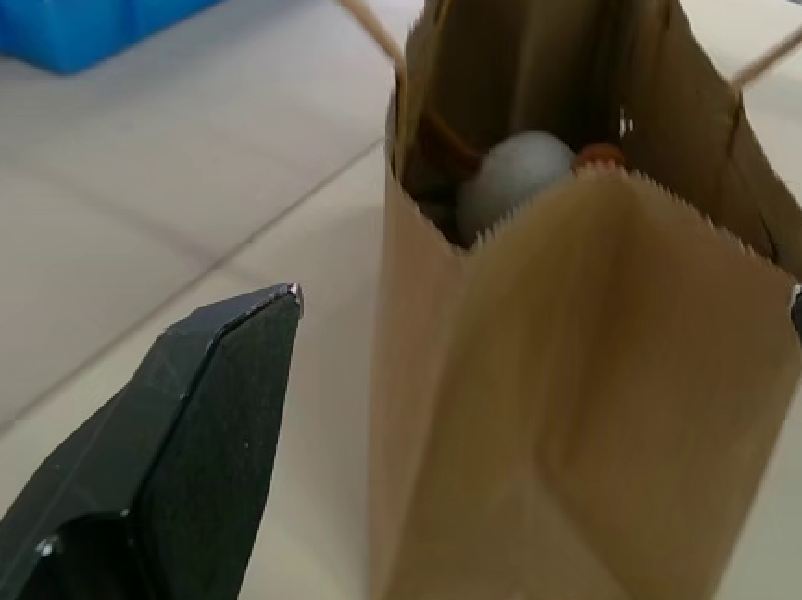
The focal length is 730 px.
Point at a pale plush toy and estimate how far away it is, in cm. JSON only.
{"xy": [515, 176], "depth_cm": 27.6}
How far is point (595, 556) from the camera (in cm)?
20.6
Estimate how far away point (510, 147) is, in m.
0.28
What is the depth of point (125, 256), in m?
0.32
